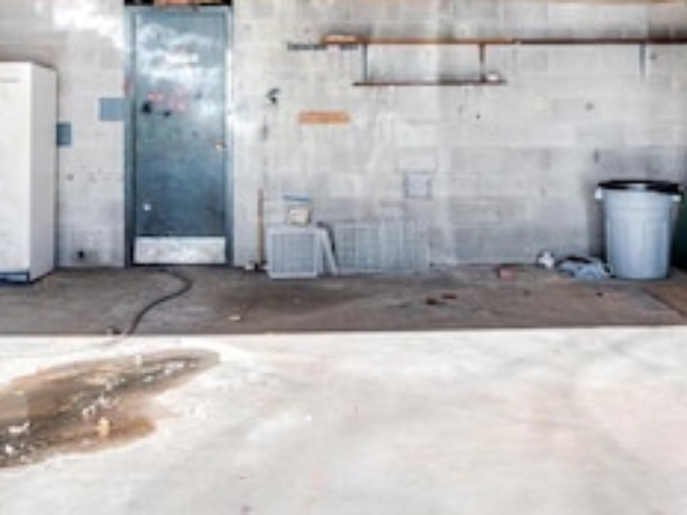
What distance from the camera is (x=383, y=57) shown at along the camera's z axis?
7101mm

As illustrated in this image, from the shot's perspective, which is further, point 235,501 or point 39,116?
point 39,116

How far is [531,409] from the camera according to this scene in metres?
3.85

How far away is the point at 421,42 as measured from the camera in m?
7.09

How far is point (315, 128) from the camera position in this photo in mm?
7091

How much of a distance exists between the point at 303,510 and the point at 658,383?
214cm

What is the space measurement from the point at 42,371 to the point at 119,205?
301 centimetres

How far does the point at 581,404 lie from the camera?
395 cm

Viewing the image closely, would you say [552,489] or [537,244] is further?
[537,244]

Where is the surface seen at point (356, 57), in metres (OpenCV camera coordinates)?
(0.09, -1.70, 7.07)

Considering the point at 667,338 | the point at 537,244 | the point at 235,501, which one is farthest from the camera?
the point at 537,244

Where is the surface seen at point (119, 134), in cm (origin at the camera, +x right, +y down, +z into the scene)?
(-189, -104, 693)

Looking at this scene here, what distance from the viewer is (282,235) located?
6.80 meters

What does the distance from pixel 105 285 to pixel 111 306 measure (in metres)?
0.73

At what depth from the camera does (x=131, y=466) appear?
3122 millimetres

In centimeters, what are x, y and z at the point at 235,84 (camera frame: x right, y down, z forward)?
(-92, -147, 698)

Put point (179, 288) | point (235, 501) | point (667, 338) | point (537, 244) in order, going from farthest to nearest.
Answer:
point (537, 244) → point (179, 288) → point (667, 338) → point (235, 501)

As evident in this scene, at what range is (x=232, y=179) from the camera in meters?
7.09

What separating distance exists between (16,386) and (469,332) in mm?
2551

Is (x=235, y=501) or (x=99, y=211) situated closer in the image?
(x=235, y=501)

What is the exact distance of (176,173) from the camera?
7066 millimetres

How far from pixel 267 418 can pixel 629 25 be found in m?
5.27

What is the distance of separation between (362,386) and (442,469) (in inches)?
37.8
